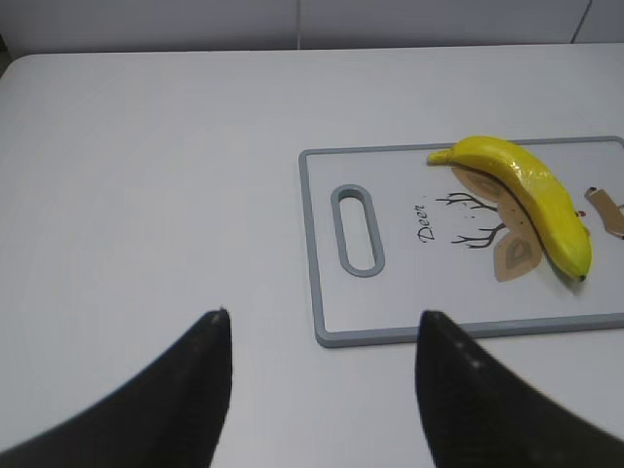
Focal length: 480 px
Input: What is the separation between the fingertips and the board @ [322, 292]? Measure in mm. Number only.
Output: 279
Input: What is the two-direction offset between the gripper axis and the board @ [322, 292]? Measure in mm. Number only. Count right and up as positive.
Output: 3, -123
